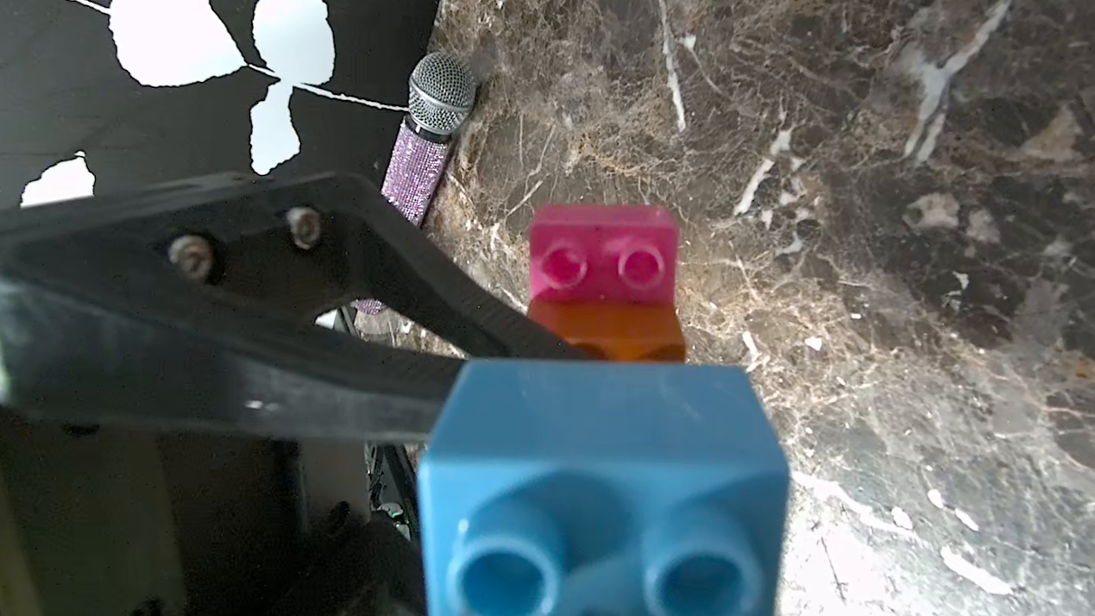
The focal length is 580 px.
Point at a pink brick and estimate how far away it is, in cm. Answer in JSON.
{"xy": [600, 252], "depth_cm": 12.0}
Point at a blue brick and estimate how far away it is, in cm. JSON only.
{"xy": [600, 474], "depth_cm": 5.0}
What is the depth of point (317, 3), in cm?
54.8
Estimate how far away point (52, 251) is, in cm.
7.7
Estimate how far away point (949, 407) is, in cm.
18.2
